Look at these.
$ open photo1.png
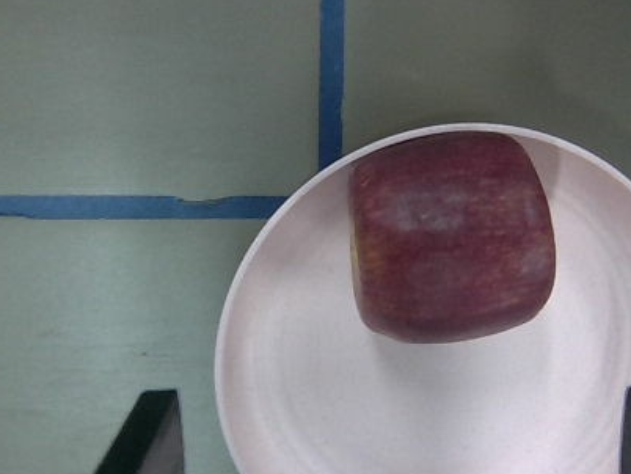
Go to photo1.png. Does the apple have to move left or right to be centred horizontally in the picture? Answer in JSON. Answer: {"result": "left"}
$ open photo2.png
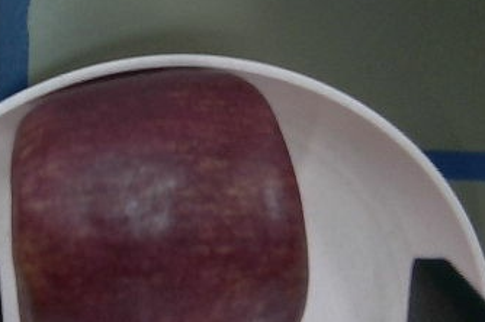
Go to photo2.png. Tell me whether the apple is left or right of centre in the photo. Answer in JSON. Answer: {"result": "left"}
